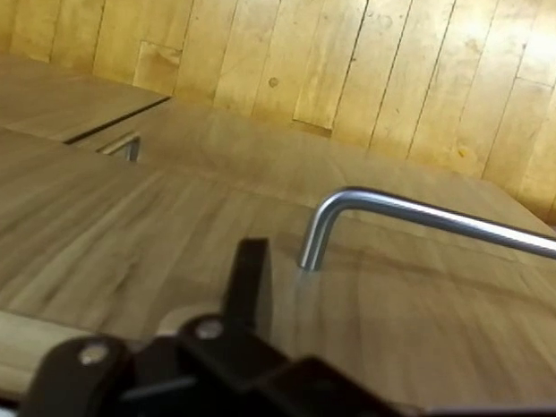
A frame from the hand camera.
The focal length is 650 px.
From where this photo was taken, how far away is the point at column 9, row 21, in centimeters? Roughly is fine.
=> 92 centimeters from the camera.
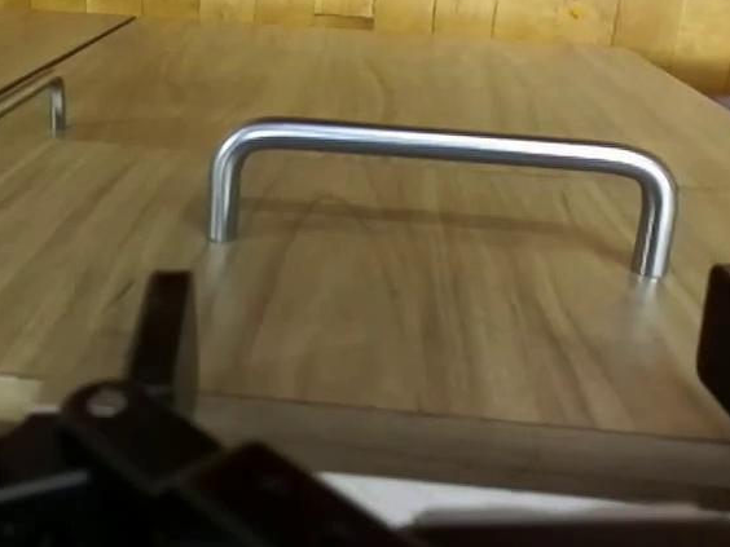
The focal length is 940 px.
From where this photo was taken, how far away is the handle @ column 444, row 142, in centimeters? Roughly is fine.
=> 23 centimeters from the camera.
